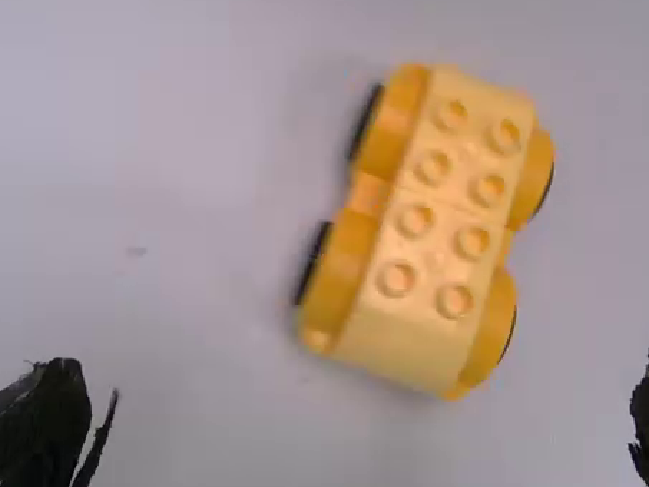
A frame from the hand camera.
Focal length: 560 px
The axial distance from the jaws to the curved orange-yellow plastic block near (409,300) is 40 mm.
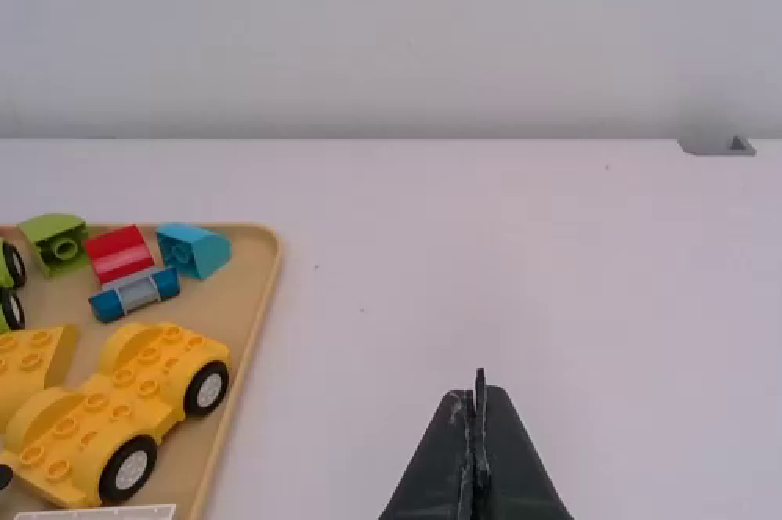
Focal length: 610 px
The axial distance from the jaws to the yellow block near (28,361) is 171 mm.
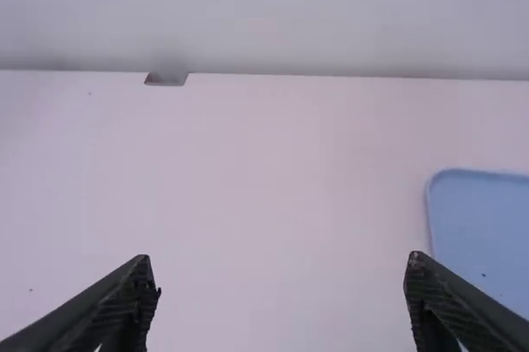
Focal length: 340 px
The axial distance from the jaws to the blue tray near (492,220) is 214 mm.
